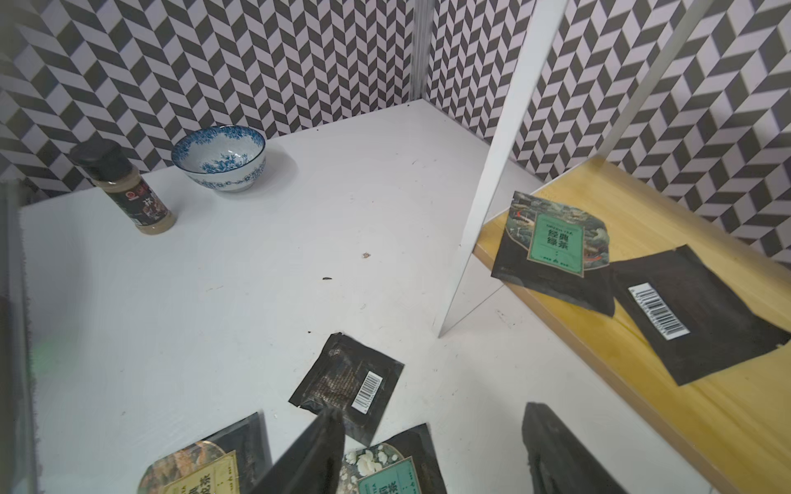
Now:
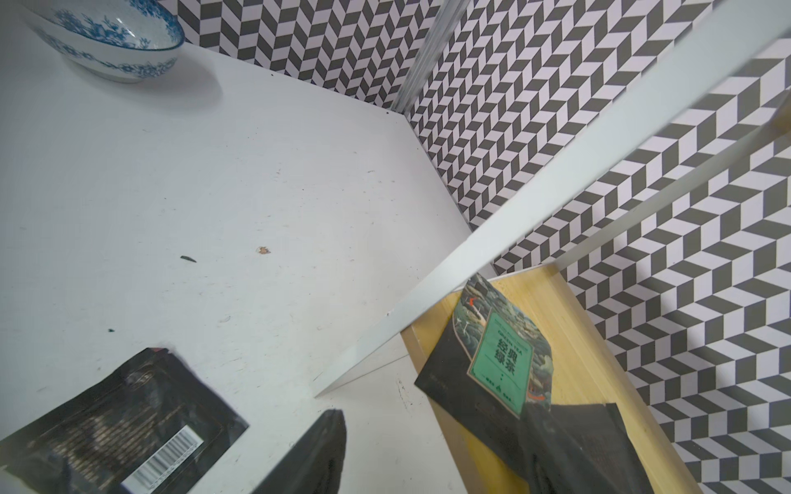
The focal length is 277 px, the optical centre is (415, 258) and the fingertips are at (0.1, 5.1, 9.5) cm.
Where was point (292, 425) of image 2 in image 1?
[430, 358]
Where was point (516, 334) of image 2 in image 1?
[564, 223]
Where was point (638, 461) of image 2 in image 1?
[720, 281]
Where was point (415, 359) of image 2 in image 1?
[486, 262]
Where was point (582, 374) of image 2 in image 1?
[646, 233]
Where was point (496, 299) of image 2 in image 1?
[540, 204]
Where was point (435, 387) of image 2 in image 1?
[506, 274]
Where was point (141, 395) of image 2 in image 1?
[340, 360]
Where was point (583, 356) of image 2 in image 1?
[646, 220]
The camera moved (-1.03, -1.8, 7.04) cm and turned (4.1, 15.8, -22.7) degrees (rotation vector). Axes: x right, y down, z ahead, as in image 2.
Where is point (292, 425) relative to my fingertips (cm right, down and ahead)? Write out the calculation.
In image 1: (430, 358)
Lens distortion: small
With the camera's turn undone = (430, 358) rotated by (-4.1, -15.8, 22.7) degrees = (306, 368)
Shift in y = 368 − 425 = -57 px
Pixels from centre = 368 − 258 = 110 px
Depth = (focal length × move down − pixels from centre × move ahead) / shift = (277 × (-1.8) − 110 × 7.04) / (-57) = (-498.6 − 774.4) / (-57) = -1273 / (-57) = 22.3 cm
Right of the camera ≈ -10.0 cm
Down from the camera ≈ 12.6 cm
From the fingertips = (right, down, depth) − fingertips = (-10.0, 12.6, 22.3) − (0.1, 5.1, 9.5) = (-10.1, 7.5, 12.8) cm
Between the fingers? no
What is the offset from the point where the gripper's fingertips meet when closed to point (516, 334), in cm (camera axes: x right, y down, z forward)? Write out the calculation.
In image 1: (564, 223)
Lens distortion: small, but non-square pixels can throw off triangulation
Estimated depth ≈ 16.6 cm
Right of the camera ≈ 6.0 cm
Down from the camera ≈ 4.3 cm
From the fingertips = (right, down, depth) − fingertips = (6.0, 4.3, 16.6) − (0.1, 5.1, 9.5) = (5.9, -0.8, 7.1) cm
Between the fingers? no
